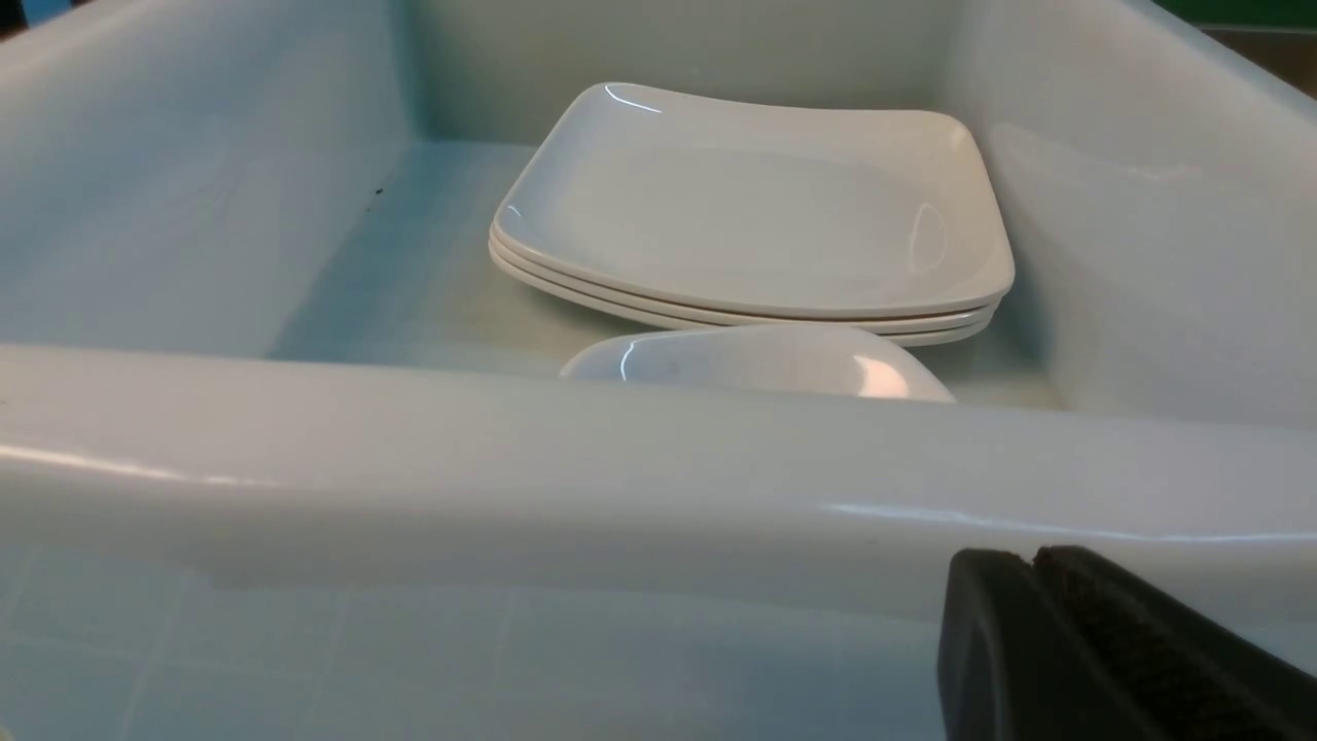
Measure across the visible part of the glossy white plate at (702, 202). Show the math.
Actual size ≈ 23.1 cm
Edge pixels: (515, 183), (1003, 227)
Apparent size = √((1003 − 515)² + (227 − 183)²) = 490 px
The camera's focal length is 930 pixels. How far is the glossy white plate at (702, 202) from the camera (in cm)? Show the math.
Depth = focal length × actual size ÷ apparent size = 930 × 23.1 ÷ 490 = 43.8 cm
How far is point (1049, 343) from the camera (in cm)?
40.5
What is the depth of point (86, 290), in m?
0.285
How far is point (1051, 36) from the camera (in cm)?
43.3
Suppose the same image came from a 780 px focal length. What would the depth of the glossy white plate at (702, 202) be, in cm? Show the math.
Depth = focal length × actual size ÷ apparent size = 780 × 23.1 ÷ 490 = 36.8 cm
